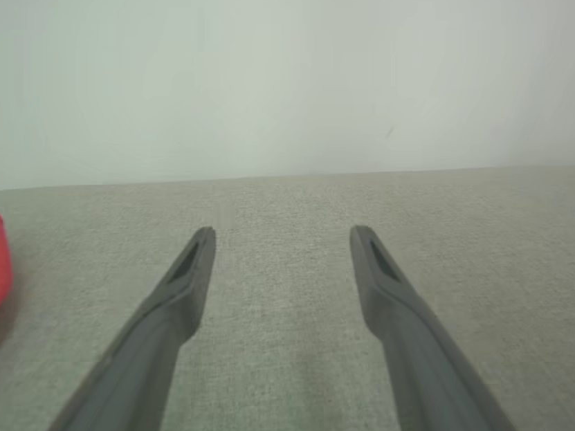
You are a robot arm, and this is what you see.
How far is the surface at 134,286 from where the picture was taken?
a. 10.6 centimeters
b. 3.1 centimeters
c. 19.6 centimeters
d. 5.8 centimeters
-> c
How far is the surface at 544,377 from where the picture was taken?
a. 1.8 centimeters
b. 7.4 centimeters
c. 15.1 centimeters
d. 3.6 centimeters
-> c
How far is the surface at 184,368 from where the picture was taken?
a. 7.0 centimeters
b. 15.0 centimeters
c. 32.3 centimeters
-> b
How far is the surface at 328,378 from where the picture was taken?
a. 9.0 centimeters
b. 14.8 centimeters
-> b
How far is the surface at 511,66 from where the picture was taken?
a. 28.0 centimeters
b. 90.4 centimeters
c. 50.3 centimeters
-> c
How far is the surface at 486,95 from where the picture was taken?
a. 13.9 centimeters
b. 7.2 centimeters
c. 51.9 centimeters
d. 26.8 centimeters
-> c
